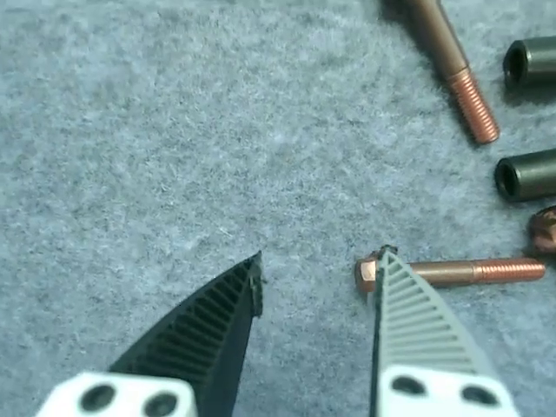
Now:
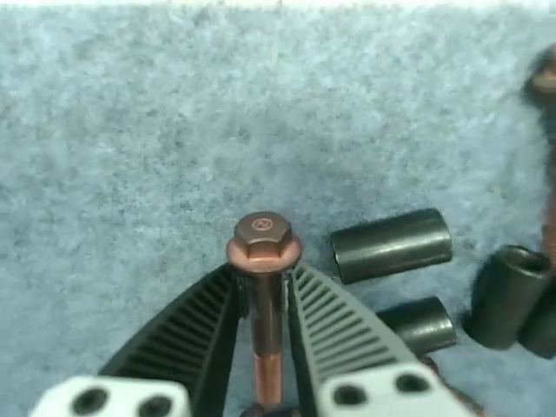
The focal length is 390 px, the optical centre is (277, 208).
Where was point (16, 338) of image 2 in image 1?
[165, 125]
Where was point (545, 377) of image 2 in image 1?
out of view
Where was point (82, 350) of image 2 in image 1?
[226, 149]
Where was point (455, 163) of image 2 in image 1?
out of view
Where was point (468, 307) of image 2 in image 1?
out of view
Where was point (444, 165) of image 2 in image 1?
out of view
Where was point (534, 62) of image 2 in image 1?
out of view
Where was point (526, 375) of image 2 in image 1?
out of view
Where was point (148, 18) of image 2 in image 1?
out of view
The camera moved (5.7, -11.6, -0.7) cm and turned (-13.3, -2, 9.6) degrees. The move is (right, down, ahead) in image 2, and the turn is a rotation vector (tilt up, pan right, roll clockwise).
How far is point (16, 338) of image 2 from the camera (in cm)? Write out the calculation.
Same point in image 1: (165, 125)
Lens distortion: small
Corrected for the turn = (165, 125) rotated by (13.3, 2, -9.6) degrees = (151, 46)
Shift in y = 46 - 338 = -292 px
Pixels from centre = 46 - 208 = -162 px
Depth = (focal length * move down - pixels from centre * move ahead) / shift = (390 * (-11.6) - (-162) * (-0.7)) / (-292) = (-4524 - 113.4) / (-292) = -4637.4 / (-292) = 15.9 cm
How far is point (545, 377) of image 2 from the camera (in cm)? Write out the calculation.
Same point in image 1: out of view, so can't triangulate
Estimated depth ≈ 15.7 cm
